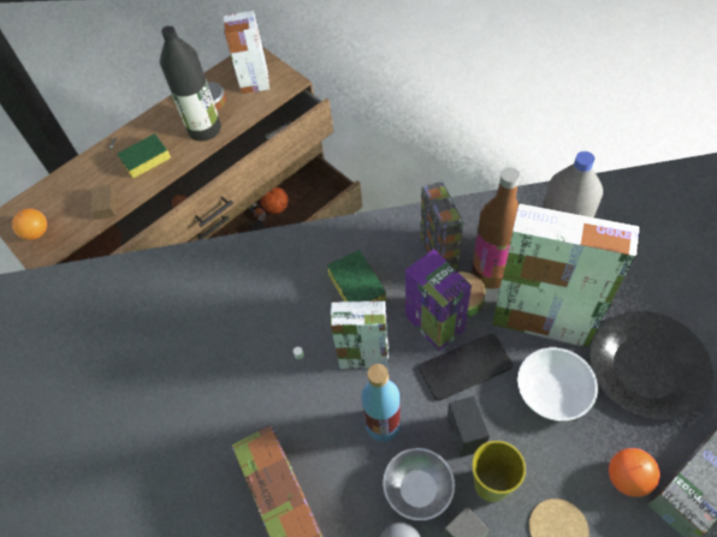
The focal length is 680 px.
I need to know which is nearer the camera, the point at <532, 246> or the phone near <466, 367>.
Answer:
the point at <532, 246>
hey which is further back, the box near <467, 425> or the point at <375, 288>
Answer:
the point at <375, 288>
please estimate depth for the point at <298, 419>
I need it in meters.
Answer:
approximately 1.21 m
